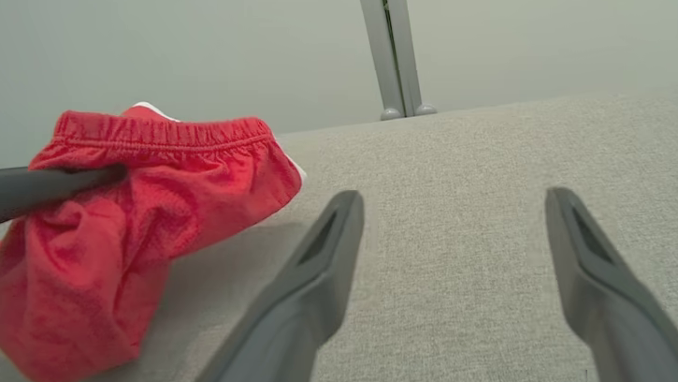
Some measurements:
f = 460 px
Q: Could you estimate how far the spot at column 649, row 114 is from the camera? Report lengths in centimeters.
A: Depth: 38.8 cm.
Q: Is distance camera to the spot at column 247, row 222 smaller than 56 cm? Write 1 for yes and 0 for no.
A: 1
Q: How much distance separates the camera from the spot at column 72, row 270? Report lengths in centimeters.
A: Approximately 24.1 cm.
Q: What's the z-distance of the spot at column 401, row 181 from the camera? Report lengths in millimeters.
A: 376 mm from the camera.
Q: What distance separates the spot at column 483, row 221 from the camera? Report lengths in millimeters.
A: Depth: 307 mm.
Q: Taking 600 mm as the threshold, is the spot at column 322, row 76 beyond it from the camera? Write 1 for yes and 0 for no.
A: 1
